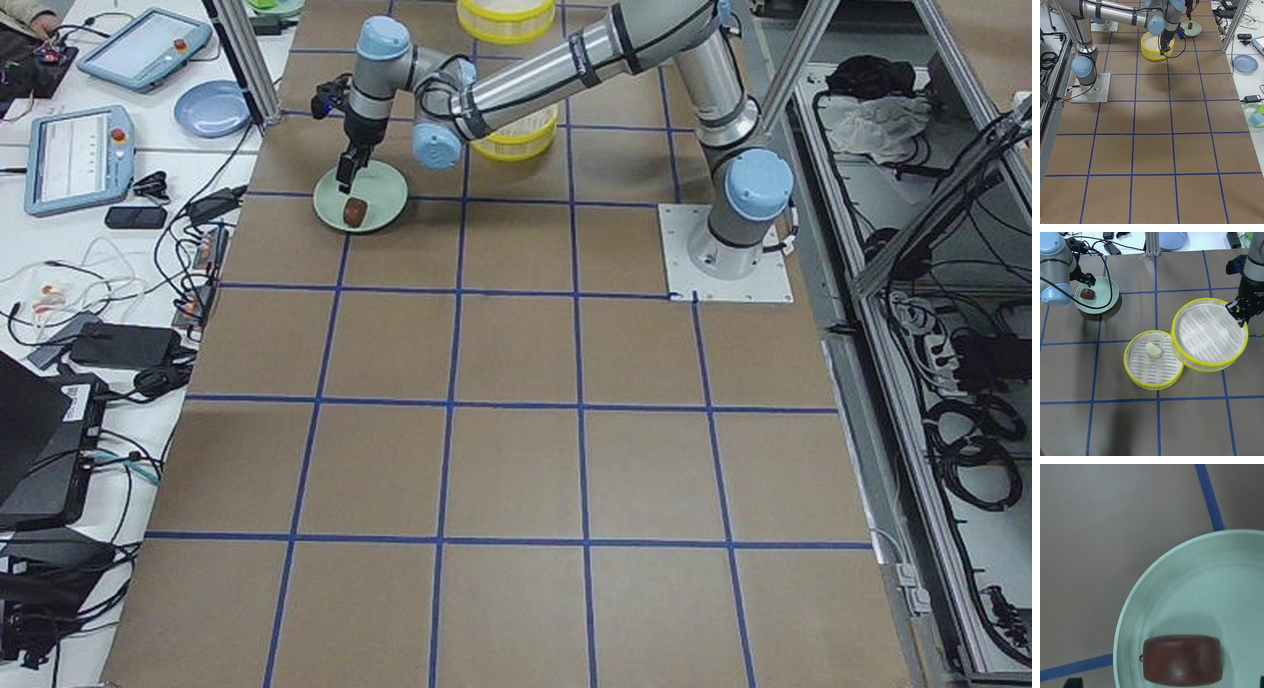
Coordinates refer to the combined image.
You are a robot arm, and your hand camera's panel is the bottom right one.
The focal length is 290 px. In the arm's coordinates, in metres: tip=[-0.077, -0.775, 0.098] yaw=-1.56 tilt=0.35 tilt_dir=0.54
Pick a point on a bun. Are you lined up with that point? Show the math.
Bun: at (1183, 660)
Where the gripper would land: (1177, 672)
Offset right in the image ≈ 0.004 m
Offset up in the image ≈ 0.009 m
Image right, in the arm's axes = (cos(yaw), sin(yaw)) = (cos(-1.56), sin(-1.56)) = (0.011, -1.000)
Image up, in the arm's axes = (-sin(yaw), cos(yaw)) = (1.000, 0.011)
Move = offset right * image right + offset up * image up = 0.004 * (0.011, -1.000) + 0.009 * (1.000, 0.011) = (0.009, -0.004) m
Target = tip + move = (-0.077, -0.775) + (0.009, -0.004) = (-0.068, -0.779) m
Distance to move = sqrt(0.009^2 + (-0.004)^2) = 0.010 m
Lined up (within 0.02 m)? 0.010 < 0.02, so yes
